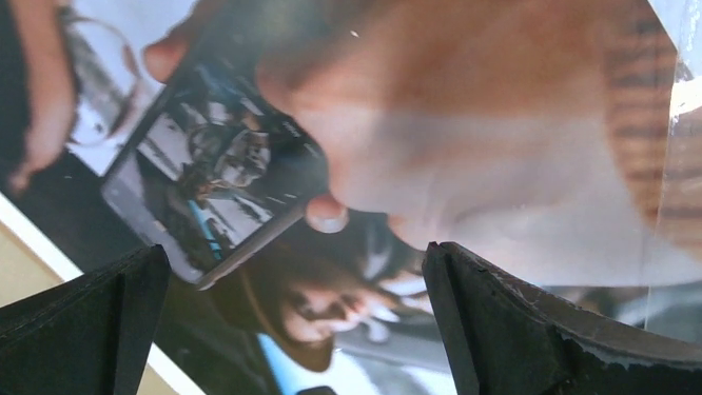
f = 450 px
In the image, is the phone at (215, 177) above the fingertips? Yes.
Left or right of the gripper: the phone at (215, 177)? Left, as far as I can tell.
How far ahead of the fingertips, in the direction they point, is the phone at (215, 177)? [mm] The phone at (215, 177): 42 millimeters.
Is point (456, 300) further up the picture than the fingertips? No.
